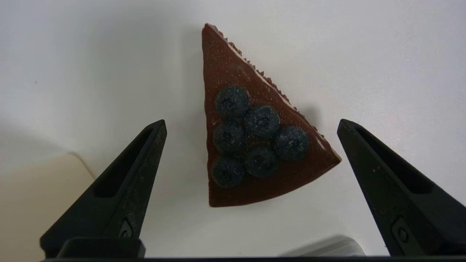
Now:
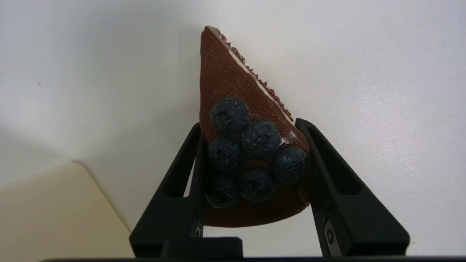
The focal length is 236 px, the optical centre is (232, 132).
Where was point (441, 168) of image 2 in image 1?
[405, 147]
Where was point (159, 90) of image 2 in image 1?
[146, 85]
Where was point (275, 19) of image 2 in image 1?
[247, 17]
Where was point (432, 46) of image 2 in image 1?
[389, 35]
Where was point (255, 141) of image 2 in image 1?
moved
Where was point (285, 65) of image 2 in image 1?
[258, 58]
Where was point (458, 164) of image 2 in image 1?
[419, 143]
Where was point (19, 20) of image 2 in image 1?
[17, 26]
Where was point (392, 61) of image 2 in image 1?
[354, 50]
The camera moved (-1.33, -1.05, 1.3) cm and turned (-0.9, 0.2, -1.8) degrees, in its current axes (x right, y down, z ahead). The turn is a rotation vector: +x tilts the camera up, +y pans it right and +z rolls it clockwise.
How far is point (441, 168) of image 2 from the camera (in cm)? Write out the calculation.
Same point in image 1: (405, 147)
Lens distortion: small
Corrected for the turn = (405, 147) rotated by (0.9, -0.2, 1.8) degrees = (403, 149)
Disparity in x = 403 - 441 = -38 px
Pixels from centre = 403 - 232 = 171 px
Depth = (focal length × move right - pixels from centre × move ahead) / disparity = (236 × (-1.33) - 171 × 1.3) / (-38) = (-313.88 - 222.3) / (-38) = -536.18 / (-38) = 14.1 cm
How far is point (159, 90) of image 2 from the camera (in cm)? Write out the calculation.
Same point in image 1: (146, 85)
Lens distortion: small
Corrected for the turn = (146, 85) rotated by (0.9, -0.2, 1.8) degrees = (146, 78)
Disparity in x = 146 - 159 = -13 px
Pixels from centre = 146 - 232 = -86 px
Depth = (focal length × move right - pixels from centre × move ahead) / disparity = (236 × (-1.33) - (-86) × 1.3) / (-13) = (-313.88 - (-111.8)) / (-13) = -202.08 / (-13) = 15.5 cm
